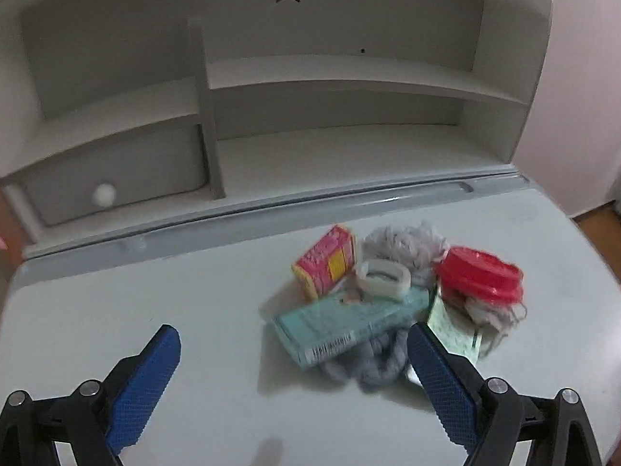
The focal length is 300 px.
[request] The red round lid is the target. Which way does the teal box at x=342, y=330 have to move in the image to reach it, right or left?
[reply] right
[request] Is the pink-and-yellow small box at x=326, y=260 too wide for a parallel gripper with a 3 centimetres stroke?
[reply] yes
[request] In the picture, is the pink-and-yellow small box at x=326, y=260 further left or further right than the drawer at x=112, y=179?
[reply] right
[request] The direction from the pink-and-yellow small box at x=326, y=260 to the drawer at x=112, y=179 in the image: down or up?
[reply] up
